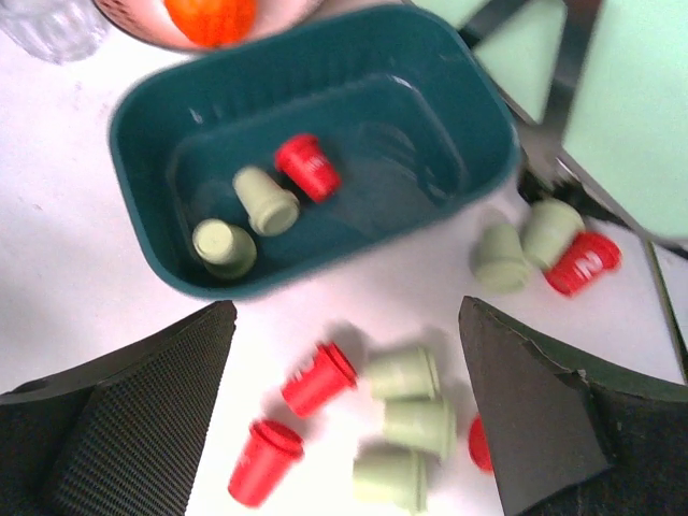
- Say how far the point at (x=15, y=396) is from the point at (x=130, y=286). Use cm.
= 24.1
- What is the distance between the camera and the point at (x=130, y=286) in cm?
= 29.1
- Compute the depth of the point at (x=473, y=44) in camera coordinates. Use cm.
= 29.4
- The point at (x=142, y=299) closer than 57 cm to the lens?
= Yes.
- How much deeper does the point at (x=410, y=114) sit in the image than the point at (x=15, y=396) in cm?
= 27.0
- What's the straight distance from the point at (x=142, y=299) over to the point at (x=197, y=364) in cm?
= 19.8
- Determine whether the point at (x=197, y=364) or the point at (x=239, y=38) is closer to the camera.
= point at (x=197, y=364)
